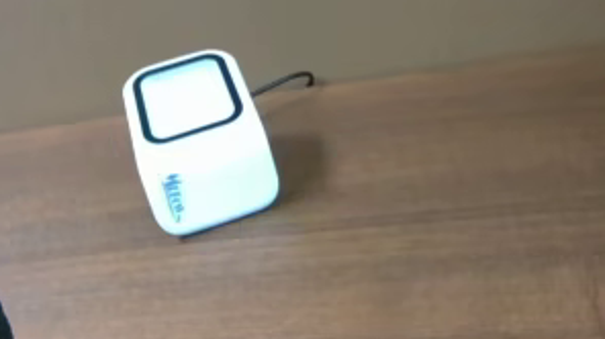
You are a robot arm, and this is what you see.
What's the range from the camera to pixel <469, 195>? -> approx. 44.2 centimetres
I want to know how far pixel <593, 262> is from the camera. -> approx. 36.4 centimetres
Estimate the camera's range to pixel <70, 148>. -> approx. 64.6 centimetres
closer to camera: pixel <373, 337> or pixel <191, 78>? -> pixel <373, 337>
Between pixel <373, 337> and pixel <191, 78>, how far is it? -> approx. 24.7 centimetres
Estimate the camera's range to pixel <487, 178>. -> approx. 45.3 centimetres
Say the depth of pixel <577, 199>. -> approx. 41.3 centimetres
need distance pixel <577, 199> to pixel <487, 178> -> approx. 6.2 centimetres
